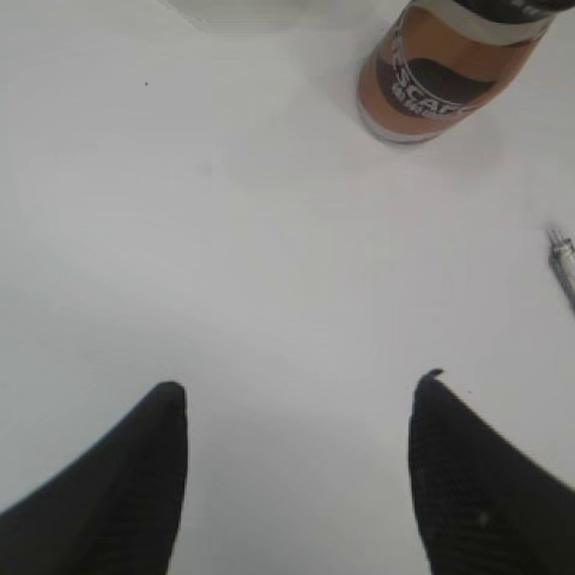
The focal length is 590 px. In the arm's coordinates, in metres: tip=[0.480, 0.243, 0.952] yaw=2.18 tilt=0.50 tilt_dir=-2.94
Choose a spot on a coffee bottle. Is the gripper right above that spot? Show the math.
Coffee bottle: at (449, 54)
Spot straight below the gripper: (217, 358)
Error right in the image ≈ 0.084 m
Error up in the image ≈ 0.129 m
Image right, in the arm's axes = (cos(yaw), sin(yaw)) = (cos(2.18), sin(2.18)) = (-0.572, 0.820)
Image up, in the arm's axes = (-sin(yaw), cos(yaw)) = (-0.820, -0.572)
Move = error right * image right + error up * image up = 0.084 * (-0.572, 0.820) + 0.129 * (-0.820, -0.572) = (-0.154, -0.005) m
Goal = tip + move = (0.480, 0.243) + (-0.154, -0.005) = (0.326, 0.238) m
Length of the move = sqrt((-0.154)^2 + (-0.005)^2) = 0.154 m
Lined up (within 0.02 m)? 0.154 >= 0.02, so no
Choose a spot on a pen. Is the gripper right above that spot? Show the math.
Pen: at (567, 264)
Spot straight below the gripper: (217, 358)
Error right in the image ≈ 0.197 m
Error up in the image ≈ 0.054 m
Image right, in the arm's axes = (cos(yaw), sin(yaw)) = (cos(2.18), sin(2.18)) = (-0.572, 0.820)
Image up, in the arm's axes = (-sin(yaw), cos(yaw)) = (-0.820, -0.572)
Move = error right * image right + error up * image up = 0.197 * (-0.572, 0.820) + 0.054 * (-0.820, -0.572) = (-0.157, 0.131) m
Goal = tip + move = (0.480, 0.243) + (-0.157, 0.131) = (0.323, 0.374) m
Length of the move = sqrt((-0.157)^2 + 0.131^2) = 0.204 m
Lined up (within 0.02 m)? 0.204 >= 0.02, so no
